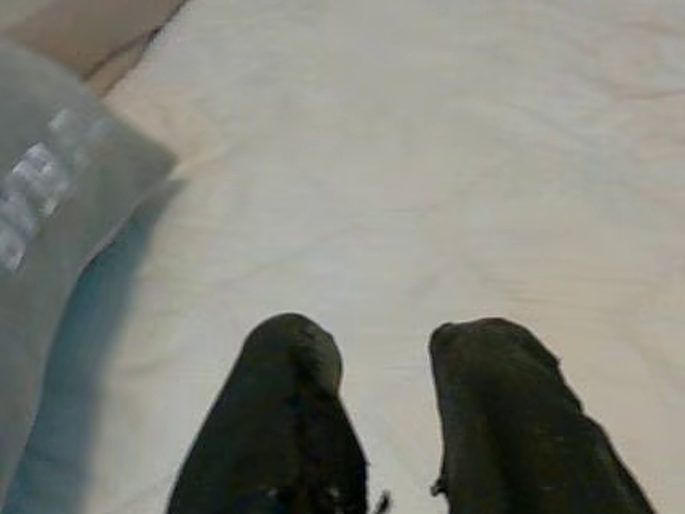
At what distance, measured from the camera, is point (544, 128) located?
421mm

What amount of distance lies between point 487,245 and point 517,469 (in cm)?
28.6

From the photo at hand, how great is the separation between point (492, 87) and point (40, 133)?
306mm

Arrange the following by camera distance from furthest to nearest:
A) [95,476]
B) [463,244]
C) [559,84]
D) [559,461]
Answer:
[559,84] > [463,244] > [95,476] > [559,461]

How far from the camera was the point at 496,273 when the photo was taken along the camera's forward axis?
0.326 meters

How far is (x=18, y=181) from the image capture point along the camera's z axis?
28.5 centimetres

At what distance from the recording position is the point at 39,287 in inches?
10.95

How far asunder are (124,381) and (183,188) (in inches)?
6.16

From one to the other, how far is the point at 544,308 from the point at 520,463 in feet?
0.830

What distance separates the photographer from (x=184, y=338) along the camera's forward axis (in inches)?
12.49

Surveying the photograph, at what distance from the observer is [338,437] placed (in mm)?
70

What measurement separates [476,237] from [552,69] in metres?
0.199

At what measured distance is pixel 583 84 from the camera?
1.503 feet

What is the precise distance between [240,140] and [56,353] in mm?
201

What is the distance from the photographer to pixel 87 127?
1.110ft

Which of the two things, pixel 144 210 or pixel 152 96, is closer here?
pixel 144 210

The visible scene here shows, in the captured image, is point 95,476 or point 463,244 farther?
point 463,244

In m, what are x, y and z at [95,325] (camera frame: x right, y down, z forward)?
(-0.127, 0.036, 0.332)

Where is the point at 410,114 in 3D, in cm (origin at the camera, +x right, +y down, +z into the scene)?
(4.7, -9.8, 45.5)

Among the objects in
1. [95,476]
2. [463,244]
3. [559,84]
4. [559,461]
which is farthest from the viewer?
[559,84]

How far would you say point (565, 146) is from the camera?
0.403m

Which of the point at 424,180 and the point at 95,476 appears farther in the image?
the point at 424,180

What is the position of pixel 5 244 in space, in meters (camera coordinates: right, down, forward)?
(-0.140, -0.005, 0.268)
